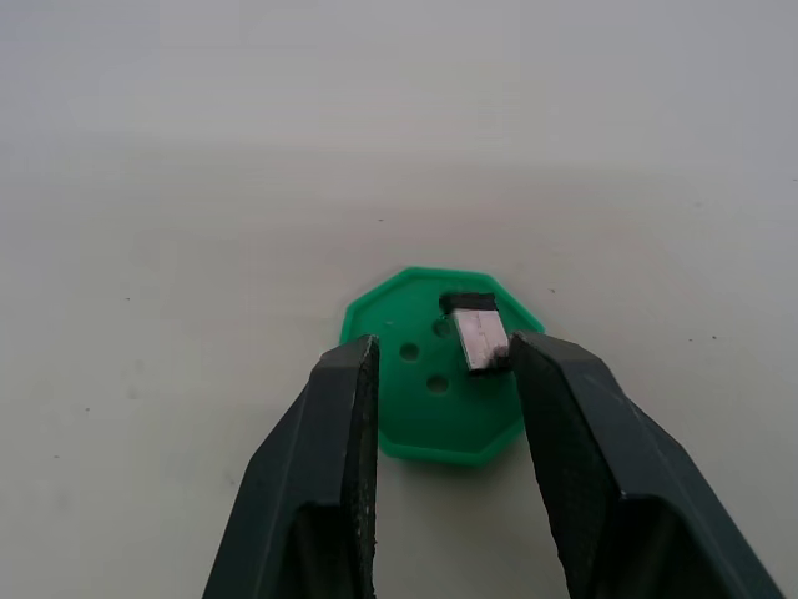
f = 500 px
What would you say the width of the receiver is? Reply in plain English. Best guess: 0.010 meters.
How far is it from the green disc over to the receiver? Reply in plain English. Estimated: 0.012 meters.
